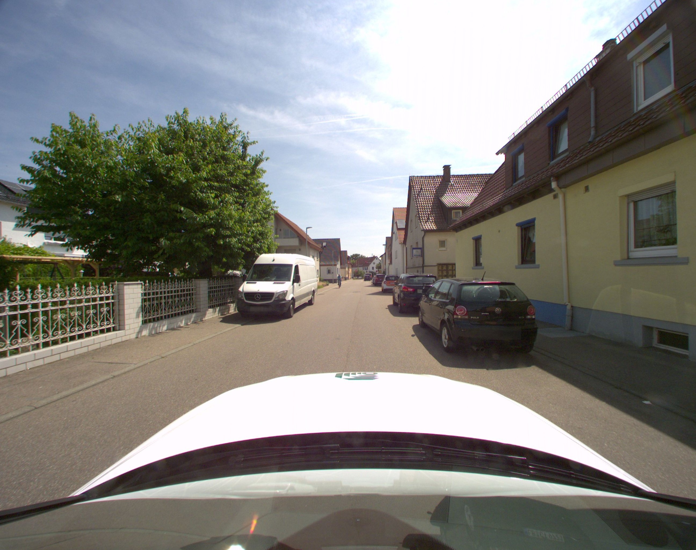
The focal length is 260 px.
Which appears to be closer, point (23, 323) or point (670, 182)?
point (670, 182)

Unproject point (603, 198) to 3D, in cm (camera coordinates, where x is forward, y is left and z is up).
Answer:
(548, -526, 155)

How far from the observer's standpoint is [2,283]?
748 cm

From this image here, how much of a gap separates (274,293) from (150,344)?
12.5 feet

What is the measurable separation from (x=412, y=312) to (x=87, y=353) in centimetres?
950

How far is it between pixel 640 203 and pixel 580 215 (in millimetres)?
1080

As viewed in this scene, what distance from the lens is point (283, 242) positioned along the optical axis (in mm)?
32879

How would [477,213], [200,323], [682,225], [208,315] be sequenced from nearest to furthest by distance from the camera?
[682,225]
[200,323]
[208,315]
[477,213]

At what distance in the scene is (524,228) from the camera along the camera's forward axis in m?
8.90

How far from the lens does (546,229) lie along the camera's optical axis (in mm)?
7239

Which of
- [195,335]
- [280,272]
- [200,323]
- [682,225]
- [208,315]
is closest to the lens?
[682,225]

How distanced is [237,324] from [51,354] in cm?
416

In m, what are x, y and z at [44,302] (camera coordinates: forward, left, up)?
(4.78, 5.67, -0.53)

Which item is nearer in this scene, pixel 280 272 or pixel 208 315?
pixel 208 315

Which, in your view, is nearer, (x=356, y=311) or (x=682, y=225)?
(x=682, y=225)

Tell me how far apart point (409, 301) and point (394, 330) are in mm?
3203

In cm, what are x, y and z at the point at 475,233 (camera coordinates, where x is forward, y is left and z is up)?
(1174, -554, 178)

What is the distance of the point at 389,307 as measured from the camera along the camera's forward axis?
478 inches

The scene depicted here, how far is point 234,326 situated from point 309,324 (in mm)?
2354

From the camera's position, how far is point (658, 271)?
4494mm

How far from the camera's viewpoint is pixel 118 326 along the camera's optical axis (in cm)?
623

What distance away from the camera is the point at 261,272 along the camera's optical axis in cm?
1149

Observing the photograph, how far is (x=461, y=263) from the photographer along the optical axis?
44.2 feet
